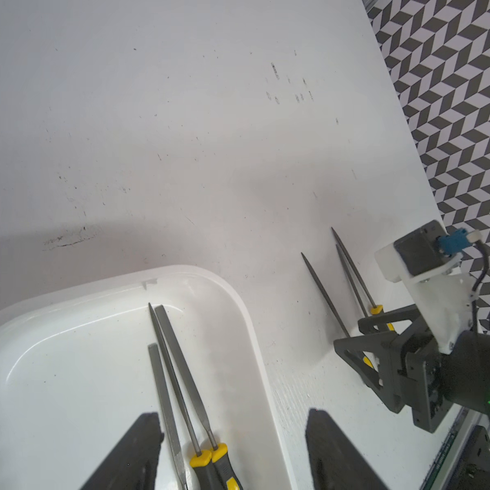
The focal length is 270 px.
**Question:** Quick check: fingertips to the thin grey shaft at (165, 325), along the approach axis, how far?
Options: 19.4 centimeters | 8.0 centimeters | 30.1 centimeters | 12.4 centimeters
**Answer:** 12.4 centimeters

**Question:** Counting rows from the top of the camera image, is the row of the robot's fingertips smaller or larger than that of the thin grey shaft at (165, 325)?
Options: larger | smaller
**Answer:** larger

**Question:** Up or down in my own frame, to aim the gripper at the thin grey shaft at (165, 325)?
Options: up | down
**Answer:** down

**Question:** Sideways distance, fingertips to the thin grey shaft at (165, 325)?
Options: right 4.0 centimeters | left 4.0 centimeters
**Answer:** left 4.0 centimeters

